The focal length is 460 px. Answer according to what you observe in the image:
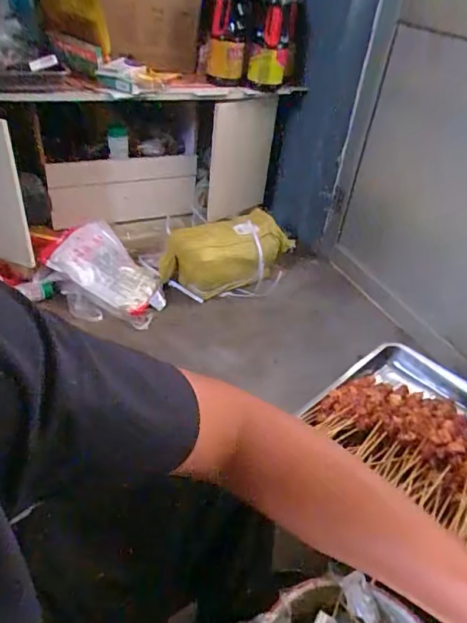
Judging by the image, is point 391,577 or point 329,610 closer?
point 391,577

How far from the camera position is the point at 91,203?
54.36 inches

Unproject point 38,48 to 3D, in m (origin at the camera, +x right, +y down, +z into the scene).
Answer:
(-0.444, -0.596, 1.039)

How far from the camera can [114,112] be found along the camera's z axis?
3.816ft

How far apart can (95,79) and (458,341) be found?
122.8 centimetres

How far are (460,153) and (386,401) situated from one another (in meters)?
0.840

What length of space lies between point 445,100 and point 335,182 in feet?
1.430

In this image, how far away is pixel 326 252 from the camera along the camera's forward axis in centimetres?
158.6

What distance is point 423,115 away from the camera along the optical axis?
119.1cm

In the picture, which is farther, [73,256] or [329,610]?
[73,256]

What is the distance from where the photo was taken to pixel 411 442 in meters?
0.670

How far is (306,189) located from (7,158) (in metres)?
0.916

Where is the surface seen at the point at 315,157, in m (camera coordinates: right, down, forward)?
(0.264, -0.496, 1.479)

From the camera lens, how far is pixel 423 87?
1107 millimetres

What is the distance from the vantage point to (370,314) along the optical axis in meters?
1.340

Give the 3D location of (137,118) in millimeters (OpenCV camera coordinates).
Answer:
(-250, -501, 1187)

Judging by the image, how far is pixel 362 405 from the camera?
747mm

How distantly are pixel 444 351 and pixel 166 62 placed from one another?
1130mm

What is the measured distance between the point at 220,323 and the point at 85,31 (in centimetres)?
82.7

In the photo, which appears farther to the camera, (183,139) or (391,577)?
(183,139)

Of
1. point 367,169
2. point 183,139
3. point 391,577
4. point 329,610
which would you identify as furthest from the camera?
point 367,169

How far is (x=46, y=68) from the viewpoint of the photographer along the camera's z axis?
102.0 centimetres

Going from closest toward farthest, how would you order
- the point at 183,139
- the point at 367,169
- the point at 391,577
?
the point at 391,577
the point at 183,139
the point at 367,169
